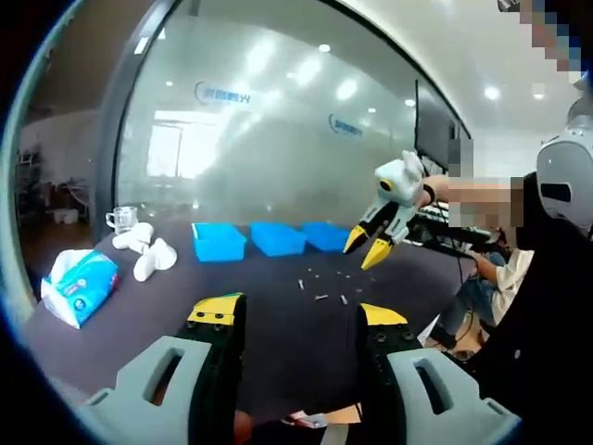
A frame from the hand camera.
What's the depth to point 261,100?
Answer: 71.8 cm.
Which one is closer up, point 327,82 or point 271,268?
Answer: Point 271,268.
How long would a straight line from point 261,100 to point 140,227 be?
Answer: 66.4 cm.
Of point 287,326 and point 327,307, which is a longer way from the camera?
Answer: Point 327,307.
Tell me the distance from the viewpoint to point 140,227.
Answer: 39.2 cm.
